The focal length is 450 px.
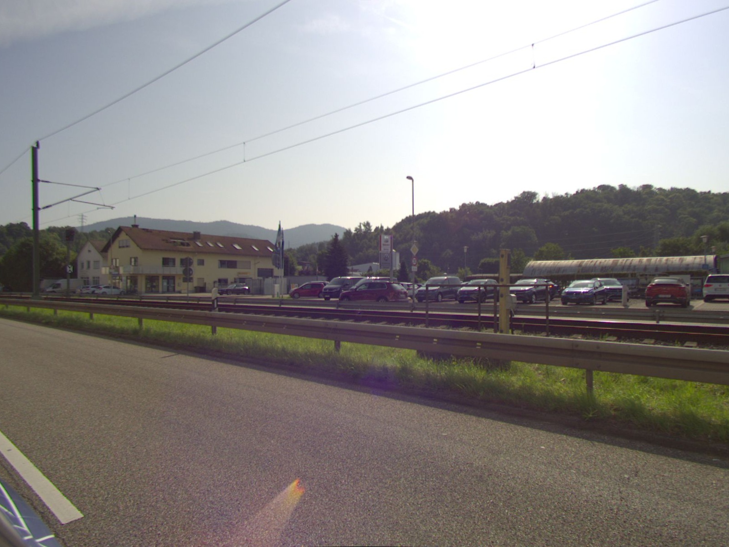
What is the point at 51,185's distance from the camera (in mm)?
28198

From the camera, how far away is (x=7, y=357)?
956 cm

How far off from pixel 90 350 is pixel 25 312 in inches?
552

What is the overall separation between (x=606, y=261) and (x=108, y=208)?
6531 centimetres

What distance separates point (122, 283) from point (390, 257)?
51.0 m

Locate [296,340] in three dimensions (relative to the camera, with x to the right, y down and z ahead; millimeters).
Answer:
(-1490, 1437, 9988)

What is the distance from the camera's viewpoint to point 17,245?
262ft

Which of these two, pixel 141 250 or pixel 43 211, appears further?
pixel 141 250

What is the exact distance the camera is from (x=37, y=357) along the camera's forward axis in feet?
31.2

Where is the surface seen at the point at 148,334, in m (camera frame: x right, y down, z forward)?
(-5.38, 1.47, 11.37)

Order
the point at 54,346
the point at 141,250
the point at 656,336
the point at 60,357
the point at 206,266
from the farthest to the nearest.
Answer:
1. the point at 206,266
2. the point at 141,250
3. the point at 54,346
4. the point at 60,357
5. the point at 656,336

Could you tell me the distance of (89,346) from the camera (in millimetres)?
11090

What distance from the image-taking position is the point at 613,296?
1159 inches

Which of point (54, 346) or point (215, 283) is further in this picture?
point (215, 283)

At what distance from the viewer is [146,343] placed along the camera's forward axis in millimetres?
10963

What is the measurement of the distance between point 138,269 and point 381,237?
1823 inches

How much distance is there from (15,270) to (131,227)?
90.1ft

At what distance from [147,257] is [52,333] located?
185 ft

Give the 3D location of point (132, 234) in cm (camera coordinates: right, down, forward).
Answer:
(-3454, -558, 6793)

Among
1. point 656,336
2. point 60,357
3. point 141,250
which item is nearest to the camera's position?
point 656,336

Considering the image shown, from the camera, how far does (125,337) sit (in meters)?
12.0

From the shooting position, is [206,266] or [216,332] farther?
[206,266]

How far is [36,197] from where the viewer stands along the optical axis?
27624 millimetres
